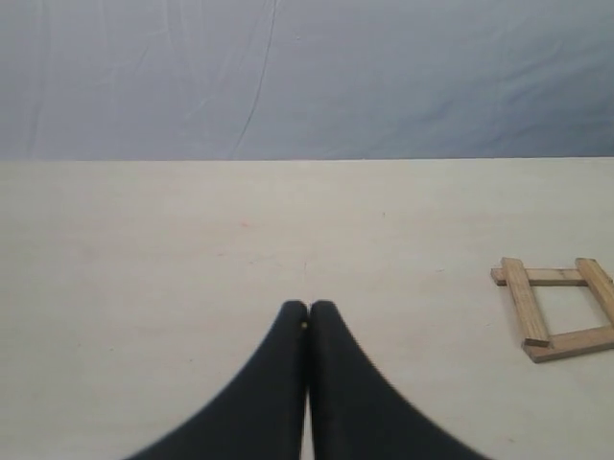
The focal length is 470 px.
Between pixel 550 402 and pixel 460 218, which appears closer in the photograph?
pixel 550 402

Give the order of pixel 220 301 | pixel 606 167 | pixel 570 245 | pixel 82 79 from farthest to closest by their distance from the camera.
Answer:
pixel 82 79 > pixel 606 167 > pixel 570 245 > pixel 220 301

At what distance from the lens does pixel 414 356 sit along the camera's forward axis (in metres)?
0.365

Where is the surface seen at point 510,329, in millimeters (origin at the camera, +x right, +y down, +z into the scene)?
(170, 100, 394)

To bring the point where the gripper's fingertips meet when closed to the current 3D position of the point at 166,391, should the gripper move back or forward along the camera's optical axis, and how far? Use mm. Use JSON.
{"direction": "forward", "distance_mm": 214}

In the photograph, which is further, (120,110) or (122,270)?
(120,110)

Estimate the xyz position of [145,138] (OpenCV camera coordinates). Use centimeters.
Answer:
(-26.7, -11.8, 79.2)

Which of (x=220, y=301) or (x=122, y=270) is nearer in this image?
(x=220, y=301)

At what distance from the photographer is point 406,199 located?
1.930 ft

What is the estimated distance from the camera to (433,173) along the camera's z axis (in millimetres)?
654

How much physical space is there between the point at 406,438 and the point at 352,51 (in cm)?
77.0

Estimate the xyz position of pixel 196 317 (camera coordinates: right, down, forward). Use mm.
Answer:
(-92, 92, 399)

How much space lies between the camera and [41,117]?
76.2cm

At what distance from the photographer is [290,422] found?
0.224ft

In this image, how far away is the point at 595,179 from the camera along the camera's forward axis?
648 millimetres

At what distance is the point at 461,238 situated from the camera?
514 millimetres

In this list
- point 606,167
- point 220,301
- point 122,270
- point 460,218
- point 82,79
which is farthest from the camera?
point 82,79

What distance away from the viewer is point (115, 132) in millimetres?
783

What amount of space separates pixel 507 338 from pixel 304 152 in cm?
51.9

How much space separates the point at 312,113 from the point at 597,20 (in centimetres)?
49.2

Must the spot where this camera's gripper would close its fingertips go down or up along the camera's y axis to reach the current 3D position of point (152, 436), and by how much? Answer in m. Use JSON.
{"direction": "down", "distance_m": 0.113}

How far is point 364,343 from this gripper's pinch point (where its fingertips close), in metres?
0.271

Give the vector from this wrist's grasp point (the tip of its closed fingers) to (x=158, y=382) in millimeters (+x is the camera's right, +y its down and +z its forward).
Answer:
(-106, 93, 221)

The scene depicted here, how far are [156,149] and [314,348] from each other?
762 millimetres

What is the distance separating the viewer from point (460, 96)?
81.8 cm

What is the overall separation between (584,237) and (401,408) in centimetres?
53.3

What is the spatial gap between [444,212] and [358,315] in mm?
217
